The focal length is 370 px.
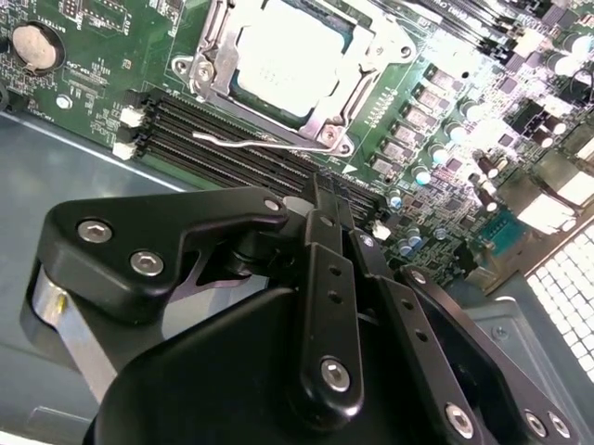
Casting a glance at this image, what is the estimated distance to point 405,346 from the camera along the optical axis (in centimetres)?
7.8

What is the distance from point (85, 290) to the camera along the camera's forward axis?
69mm

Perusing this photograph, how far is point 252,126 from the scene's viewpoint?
0.645 ft

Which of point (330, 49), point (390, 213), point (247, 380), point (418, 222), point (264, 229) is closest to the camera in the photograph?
point (247, 380)

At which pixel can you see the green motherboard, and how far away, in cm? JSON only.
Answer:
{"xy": [84, 93], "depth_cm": 19.3}

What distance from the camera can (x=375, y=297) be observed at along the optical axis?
0.319 ft

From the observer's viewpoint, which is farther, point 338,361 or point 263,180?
point 263,180

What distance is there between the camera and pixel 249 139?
201 mm

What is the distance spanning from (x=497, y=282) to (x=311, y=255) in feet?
0.553

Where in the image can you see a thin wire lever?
(256,144)

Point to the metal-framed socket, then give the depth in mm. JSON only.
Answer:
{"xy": [206, 65], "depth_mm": 176}

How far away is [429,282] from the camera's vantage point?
118mm

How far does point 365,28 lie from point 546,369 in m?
0.173

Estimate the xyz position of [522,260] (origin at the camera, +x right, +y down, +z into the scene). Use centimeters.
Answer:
(12.8, 2.3, 20.6)

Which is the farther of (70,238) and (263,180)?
(263,180)

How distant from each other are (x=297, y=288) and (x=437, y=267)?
7.23 inches

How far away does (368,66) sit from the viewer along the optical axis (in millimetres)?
174

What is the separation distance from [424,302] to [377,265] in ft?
0.057

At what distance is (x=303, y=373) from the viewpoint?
0.061 meters

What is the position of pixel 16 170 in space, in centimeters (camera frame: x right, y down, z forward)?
(-13.2, -2.4, 17.2)

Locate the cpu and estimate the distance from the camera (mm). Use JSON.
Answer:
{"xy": [289, 56], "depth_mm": 170}
